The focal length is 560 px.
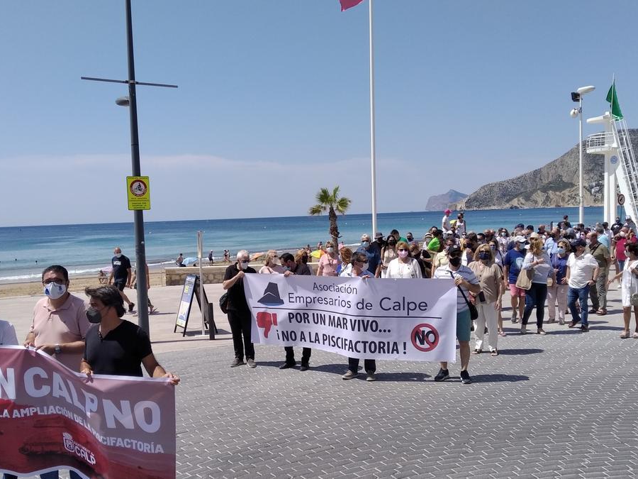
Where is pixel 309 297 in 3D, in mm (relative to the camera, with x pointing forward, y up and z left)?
(8757, -905, 155)

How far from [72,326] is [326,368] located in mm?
4892

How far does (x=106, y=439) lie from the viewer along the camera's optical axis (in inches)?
149

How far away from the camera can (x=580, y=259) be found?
11.4m

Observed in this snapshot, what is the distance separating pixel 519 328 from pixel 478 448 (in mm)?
6932

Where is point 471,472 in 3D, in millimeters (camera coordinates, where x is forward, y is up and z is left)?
(4966, -2015, -1317)

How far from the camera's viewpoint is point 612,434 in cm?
580

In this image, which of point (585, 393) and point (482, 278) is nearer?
point (585, 393)

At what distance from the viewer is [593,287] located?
13.0 meters

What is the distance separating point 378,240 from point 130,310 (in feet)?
23.3

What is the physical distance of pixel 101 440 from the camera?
3789mm

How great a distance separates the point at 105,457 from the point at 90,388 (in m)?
0.48

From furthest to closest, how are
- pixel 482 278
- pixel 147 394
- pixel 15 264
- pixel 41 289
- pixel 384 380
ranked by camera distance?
pixel 15 264
pixel 41 289
pixel 482 278
pixel 384 380
pixel 147 394

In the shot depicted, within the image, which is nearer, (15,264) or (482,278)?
(482,278)

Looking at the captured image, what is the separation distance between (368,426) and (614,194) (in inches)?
1064

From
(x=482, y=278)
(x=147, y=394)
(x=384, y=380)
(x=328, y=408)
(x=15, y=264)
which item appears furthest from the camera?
(x=15, y=264)

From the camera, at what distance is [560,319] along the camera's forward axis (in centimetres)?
1201

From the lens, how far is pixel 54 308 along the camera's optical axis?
16.0 ft

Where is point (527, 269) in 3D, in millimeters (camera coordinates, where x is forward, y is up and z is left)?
(11042, -571, -3966)

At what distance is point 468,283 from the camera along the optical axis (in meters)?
8.02

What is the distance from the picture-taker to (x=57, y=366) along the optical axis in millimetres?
4036

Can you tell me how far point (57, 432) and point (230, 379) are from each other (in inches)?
174

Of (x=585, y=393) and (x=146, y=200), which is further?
(x=146, y=200)
